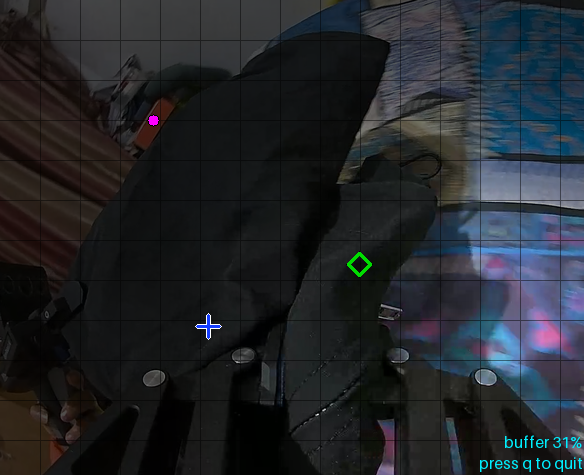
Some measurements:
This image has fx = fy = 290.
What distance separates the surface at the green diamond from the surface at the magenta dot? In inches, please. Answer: Approximately 59.1in
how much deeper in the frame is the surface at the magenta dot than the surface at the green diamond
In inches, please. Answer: Approximately 45.9in
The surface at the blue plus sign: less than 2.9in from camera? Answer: No
